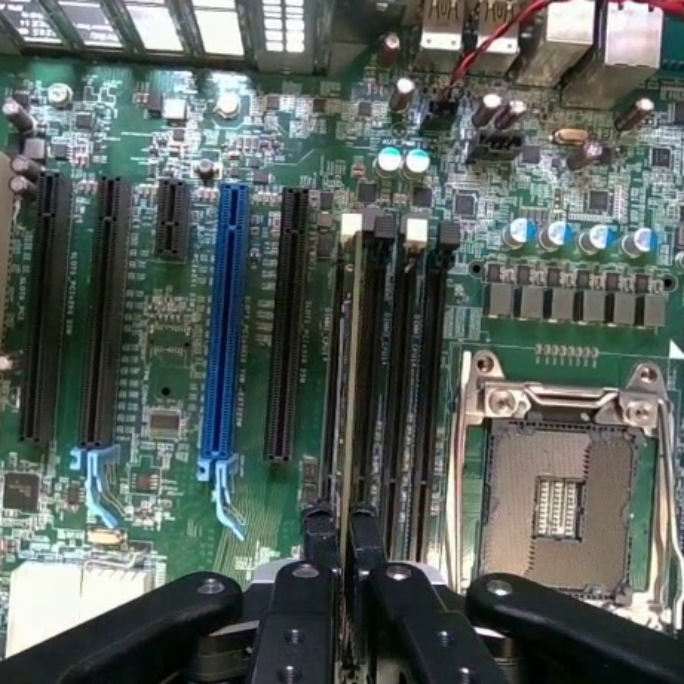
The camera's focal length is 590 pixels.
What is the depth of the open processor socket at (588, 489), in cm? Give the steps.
Actual size ≈ 7.4 cm
Edges: (453, 480), (673, 496)
Size in the image = √((673 − 453)² + (496 − 480)²) = 221 px
Distance from the camera = focal length × actual size ÷ size in the image = 590 × 7.4 ÷ 221 = 19.8 cm
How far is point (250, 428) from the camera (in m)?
0.199
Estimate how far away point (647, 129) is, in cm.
20.0
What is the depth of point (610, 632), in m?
0.088
